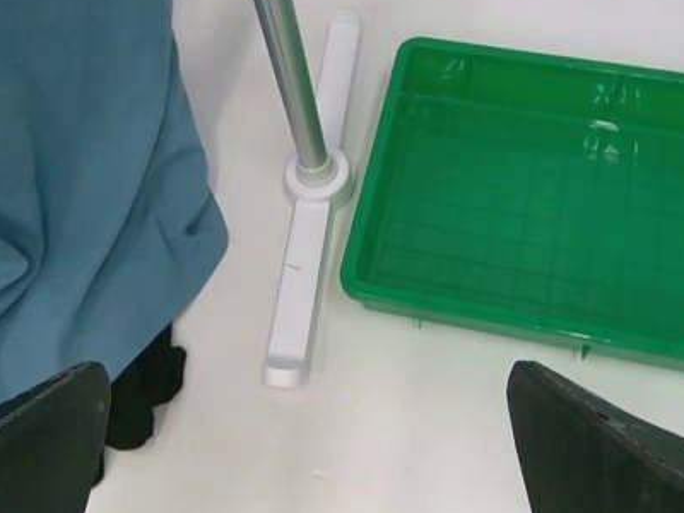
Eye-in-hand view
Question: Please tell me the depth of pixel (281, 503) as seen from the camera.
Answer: Looks like 0.476 meters.

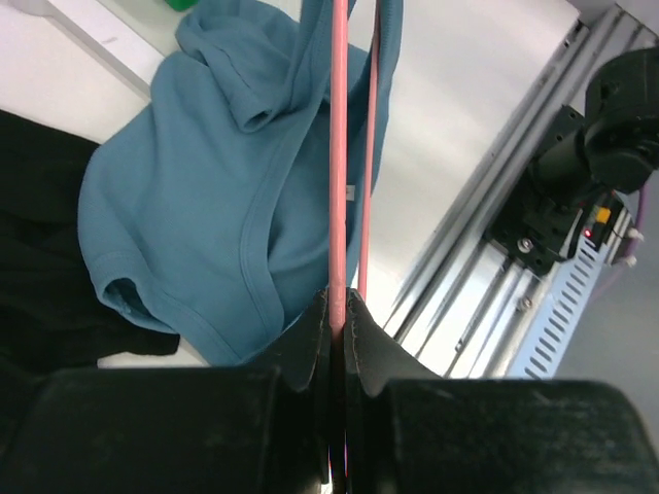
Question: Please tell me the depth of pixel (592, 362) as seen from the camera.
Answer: Looks like 0.360 meters.

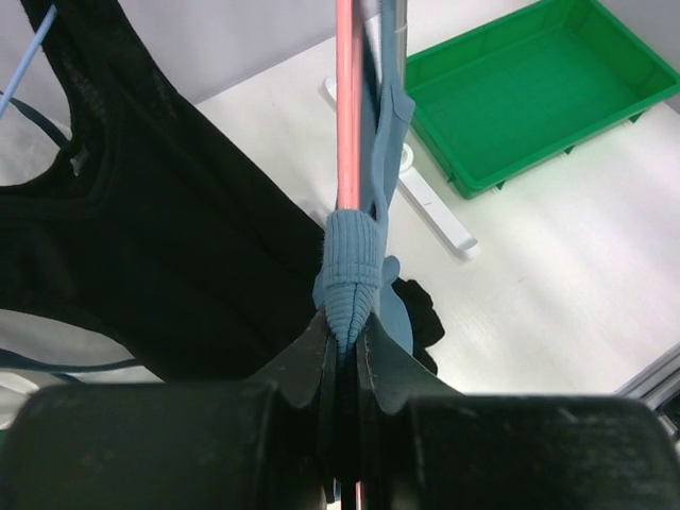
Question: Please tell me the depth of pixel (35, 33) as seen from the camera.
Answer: Looks like 0.268 meters.

